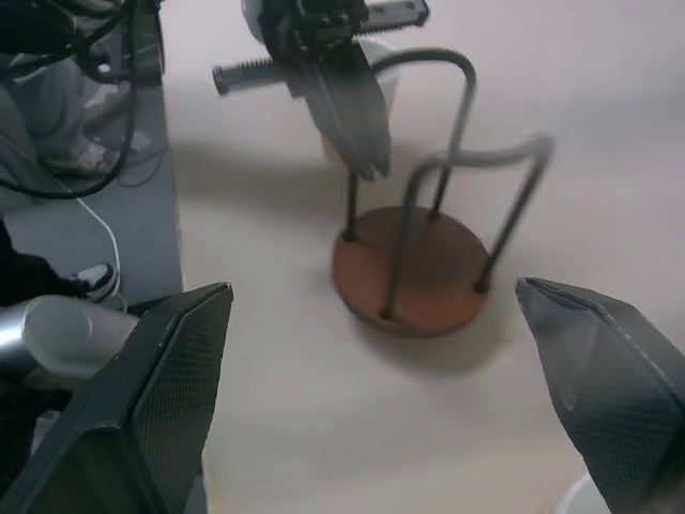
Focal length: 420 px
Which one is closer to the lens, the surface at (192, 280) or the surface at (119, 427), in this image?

the surface at (119, 427)

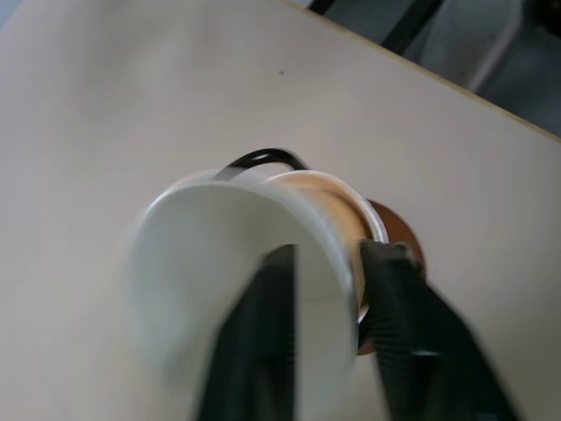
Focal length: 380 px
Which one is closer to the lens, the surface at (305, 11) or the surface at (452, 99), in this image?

the surface at (452, 99)

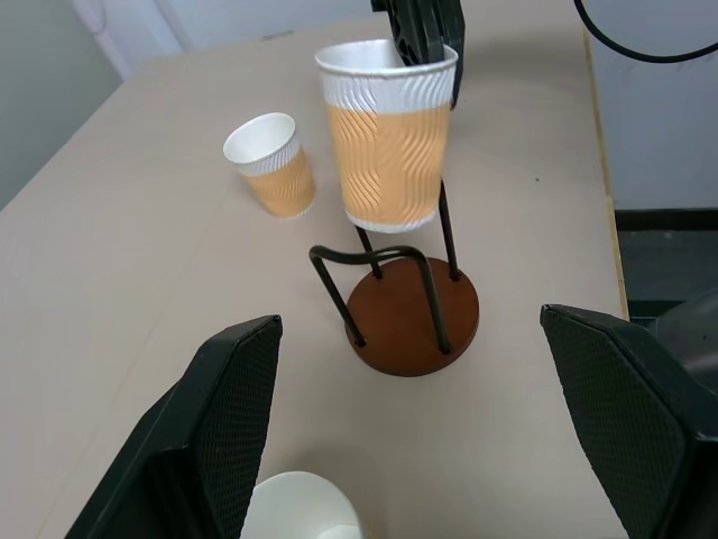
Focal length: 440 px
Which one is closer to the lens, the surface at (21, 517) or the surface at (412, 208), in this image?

the surface at (412, 208)

